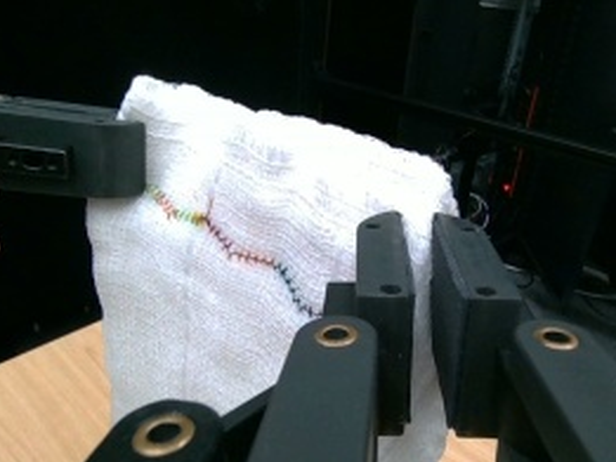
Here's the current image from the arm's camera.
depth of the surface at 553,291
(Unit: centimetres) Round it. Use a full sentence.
The distance between the lens and the surface at 553,291 is 160 centimetres.

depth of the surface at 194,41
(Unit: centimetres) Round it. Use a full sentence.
The distance between the lens and the surface at 194,41 is 124 centimetres.

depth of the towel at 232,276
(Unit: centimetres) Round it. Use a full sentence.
The distance between the lens and the towel at 232,276 is 15 centimetres.

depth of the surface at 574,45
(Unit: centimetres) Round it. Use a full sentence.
The distance between the lens and the surface at 574,45 is 156 centimetres.

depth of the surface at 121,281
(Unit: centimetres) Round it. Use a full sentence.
The distance between the lens and the surface at 121,281 is 17 centimetres.

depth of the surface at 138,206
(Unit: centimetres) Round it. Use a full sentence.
The distance between the lens and the surface at 138,206 is 17 centimetres.

